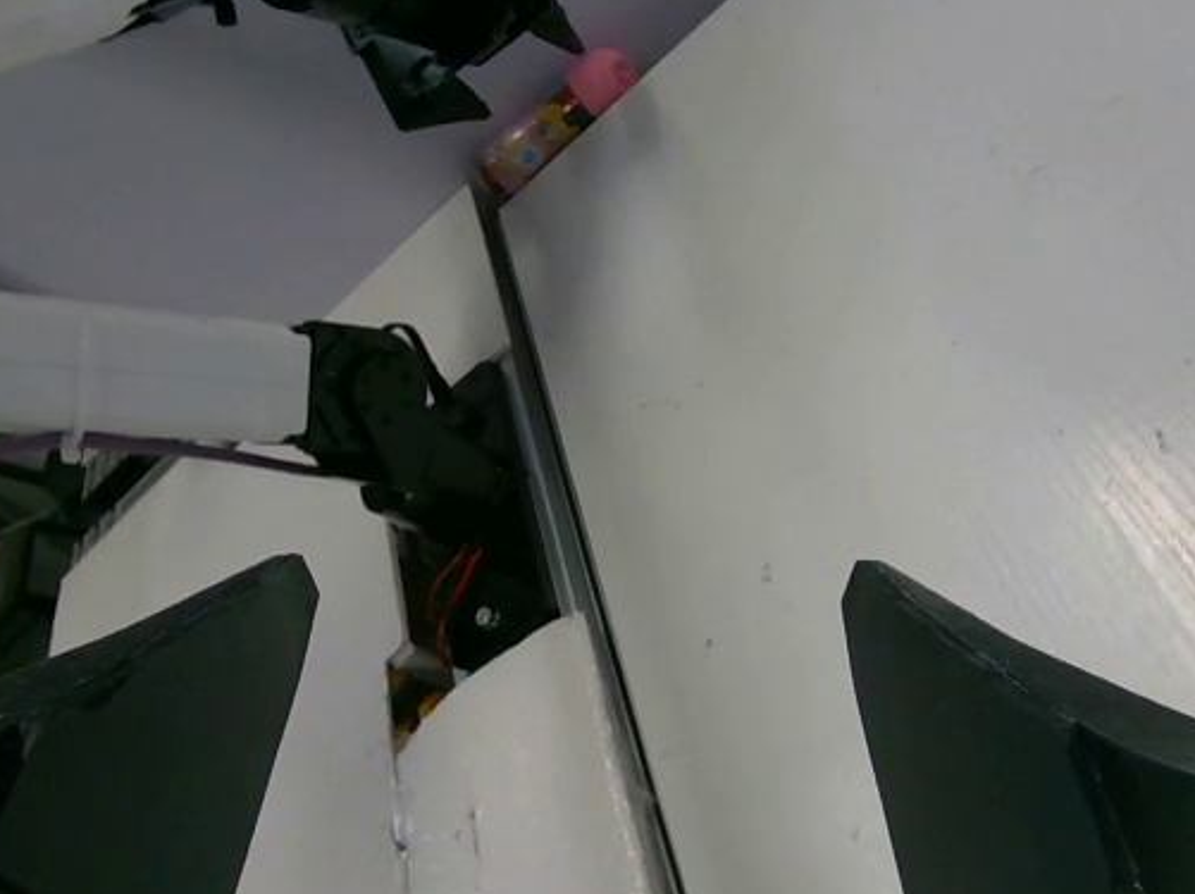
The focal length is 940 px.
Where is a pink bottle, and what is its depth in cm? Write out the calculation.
Pixel: (602, 75)
Edge pixels: (488, 185), (625, 55)
Apparent span = √((625 - 488)² + (185 - 55)²) = 189 px
Real span ≈ 13.5 cm
Depth = focal length · real span / apparent span = 940 · 13.5 / 189 = 67.1 cm
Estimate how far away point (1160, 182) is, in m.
0.368
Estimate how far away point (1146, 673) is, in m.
0.301
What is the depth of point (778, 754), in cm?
37.1
